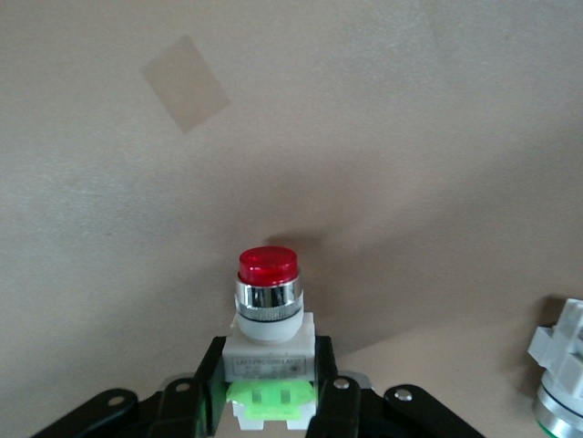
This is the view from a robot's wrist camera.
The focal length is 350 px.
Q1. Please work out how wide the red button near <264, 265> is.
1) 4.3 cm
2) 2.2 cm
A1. 2

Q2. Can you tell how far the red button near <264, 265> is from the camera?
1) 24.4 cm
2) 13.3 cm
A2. 2

